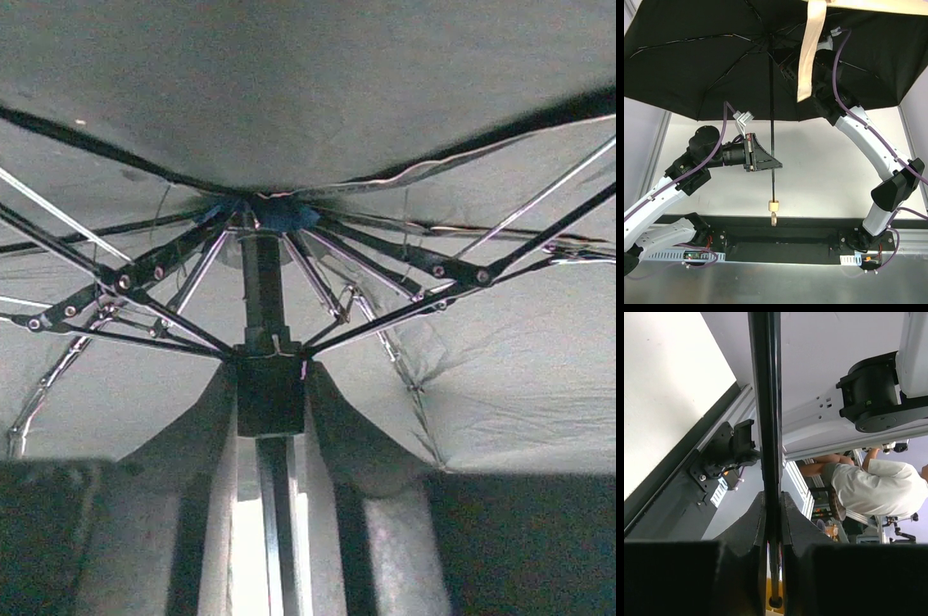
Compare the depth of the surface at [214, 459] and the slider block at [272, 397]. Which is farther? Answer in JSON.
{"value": "slider block at [272, 397]"}
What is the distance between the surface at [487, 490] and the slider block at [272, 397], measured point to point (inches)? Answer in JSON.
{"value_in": 4.1}
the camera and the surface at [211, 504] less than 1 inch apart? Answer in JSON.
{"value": false}
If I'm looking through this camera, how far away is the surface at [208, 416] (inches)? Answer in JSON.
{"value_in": 3.9}
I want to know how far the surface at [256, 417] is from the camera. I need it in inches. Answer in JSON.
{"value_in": 5.2}
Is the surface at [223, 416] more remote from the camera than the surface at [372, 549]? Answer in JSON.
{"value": true}
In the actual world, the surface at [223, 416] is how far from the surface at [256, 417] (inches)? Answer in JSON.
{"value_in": 1.3}
